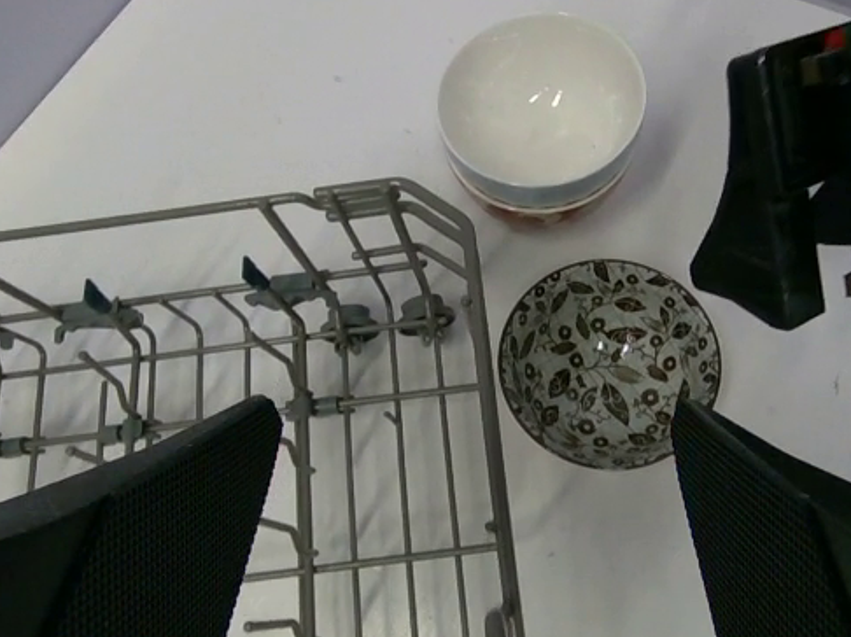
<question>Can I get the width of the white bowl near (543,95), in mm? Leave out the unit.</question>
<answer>115</answer>
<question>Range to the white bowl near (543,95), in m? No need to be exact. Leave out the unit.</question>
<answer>0.44</answer>
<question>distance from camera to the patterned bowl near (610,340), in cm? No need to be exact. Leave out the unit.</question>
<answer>41</answer>
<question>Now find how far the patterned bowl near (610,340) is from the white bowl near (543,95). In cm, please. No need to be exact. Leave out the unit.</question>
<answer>16</answer>
